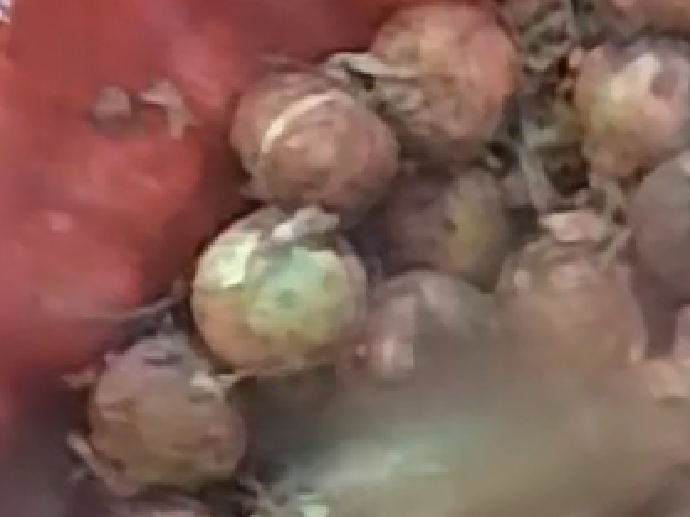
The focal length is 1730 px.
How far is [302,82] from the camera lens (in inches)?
36.60

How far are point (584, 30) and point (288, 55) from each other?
17.2cm

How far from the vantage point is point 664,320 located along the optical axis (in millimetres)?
945

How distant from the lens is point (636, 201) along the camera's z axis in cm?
91.6

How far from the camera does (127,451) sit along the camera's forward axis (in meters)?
0.897

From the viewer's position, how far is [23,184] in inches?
35.96

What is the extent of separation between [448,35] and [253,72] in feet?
0.382

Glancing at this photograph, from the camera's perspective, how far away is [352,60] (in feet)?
3.049

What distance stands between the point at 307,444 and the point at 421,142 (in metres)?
0.178

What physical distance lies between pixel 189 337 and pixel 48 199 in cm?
10.4

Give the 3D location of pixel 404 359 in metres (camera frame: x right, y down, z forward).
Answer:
(0.032, 0.055, 0.934)

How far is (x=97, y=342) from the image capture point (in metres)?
0.910

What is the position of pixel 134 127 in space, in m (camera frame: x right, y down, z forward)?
(-0.111, -0.069, 0.931)

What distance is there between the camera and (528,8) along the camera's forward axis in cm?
100.3

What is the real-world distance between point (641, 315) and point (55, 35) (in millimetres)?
386

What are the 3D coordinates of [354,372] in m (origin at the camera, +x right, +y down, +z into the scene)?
(0.006, 0.062, 0.939)

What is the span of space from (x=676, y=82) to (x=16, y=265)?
14.42 inches

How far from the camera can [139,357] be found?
898mm
